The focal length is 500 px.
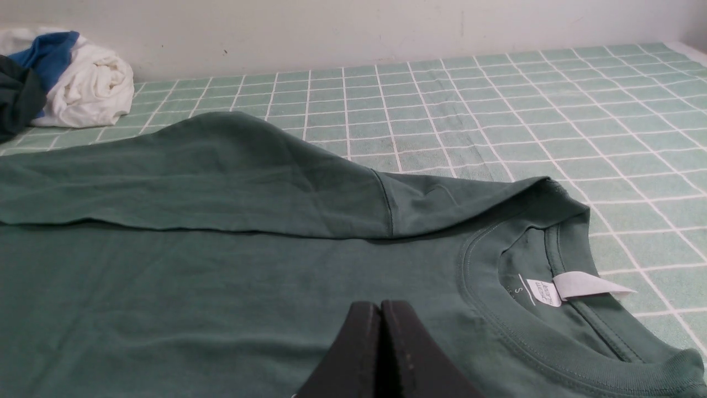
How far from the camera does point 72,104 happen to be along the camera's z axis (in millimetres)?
621

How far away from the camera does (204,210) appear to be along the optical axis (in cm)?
42.4

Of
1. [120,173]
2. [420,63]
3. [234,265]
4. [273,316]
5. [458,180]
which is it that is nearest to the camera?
[273,316]

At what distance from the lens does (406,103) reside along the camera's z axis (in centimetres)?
60.9

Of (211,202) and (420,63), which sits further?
(420,63)

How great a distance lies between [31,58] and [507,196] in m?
0.620

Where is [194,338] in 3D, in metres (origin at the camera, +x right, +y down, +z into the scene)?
(-0.103, 0.079, 0.307)

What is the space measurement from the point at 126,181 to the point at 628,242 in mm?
427

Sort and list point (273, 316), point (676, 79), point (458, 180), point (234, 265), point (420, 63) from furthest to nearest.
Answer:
1. point (420, 63)
2. point (676, 79)
3. point (458, 180)
4. point (234, 265)
5. point (273, 316)

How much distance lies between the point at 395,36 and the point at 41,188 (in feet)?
1.596

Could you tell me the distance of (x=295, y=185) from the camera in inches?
17.29

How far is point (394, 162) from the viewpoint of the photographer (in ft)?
1.586

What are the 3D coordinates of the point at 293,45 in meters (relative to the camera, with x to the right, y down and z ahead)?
(-0.101, -0.233, 0.720)

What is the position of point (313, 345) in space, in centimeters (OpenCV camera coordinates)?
(-3.0, 8.1, 29.4)

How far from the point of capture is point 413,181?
1.422ft

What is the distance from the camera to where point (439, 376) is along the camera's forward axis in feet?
0.269

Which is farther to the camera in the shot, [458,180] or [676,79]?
[676,79]

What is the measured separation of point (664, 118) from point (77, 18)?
74.2cm

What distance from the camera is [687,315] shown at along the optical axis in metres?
0.301

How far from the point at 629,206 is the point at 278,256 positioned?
278mm

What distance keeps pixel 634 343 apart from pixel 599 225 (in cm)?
12.1

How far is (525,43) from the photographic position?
0.741 meters

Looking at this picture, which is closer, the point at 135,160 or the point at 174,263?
the point at 174,263
